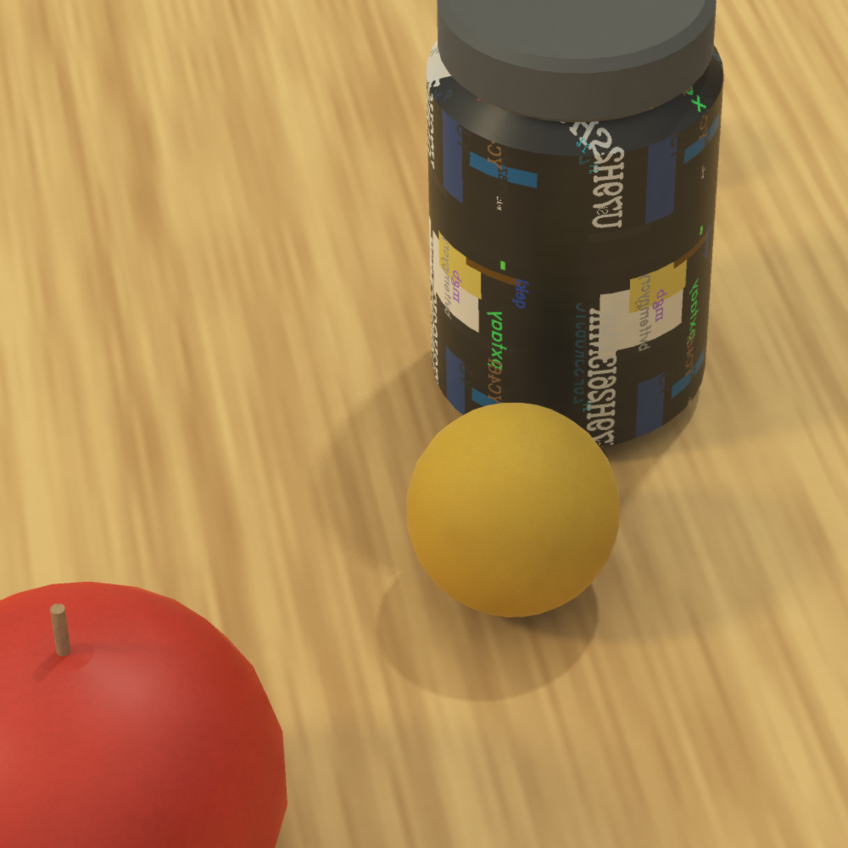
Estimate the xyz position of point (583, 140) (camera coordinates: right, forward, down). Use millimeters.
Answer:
(32, 549, -56)

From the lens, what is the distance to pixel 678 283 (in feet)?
1.906

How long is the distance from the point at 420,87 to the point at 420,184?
0.043m

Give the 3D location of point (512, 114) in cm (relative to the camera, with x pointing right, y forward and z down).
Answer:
(1.8, 55.2, -6.2)

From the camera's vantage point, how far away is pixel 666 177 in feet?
1.834

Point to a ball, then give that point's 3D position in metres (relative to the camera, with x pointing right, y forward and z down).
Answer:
(513, 510), at (0.018, 0.540, 0.017)

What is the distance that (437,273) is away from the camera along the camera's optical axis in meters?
0.595

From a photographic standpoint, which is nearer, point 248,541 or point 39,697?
point 39,697

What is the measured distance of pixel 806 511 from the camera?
592 mm

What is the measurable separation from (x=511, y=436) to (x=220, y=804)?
0.113m

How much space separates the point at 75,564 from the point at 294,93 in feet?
0.589

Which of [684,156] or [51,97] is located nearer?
[684,156]

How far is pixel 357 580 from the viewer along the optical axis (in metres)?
0.578

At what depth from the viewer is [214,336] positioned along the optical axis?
64.0 centimetres

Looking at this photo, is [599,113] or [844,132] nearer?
[599,113]

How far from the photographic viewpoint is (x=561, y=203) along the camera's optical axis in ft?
1.825

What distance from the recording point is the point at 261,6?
29.41 inches

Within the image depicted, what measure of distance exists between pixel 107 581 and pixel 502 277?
105 millimetres
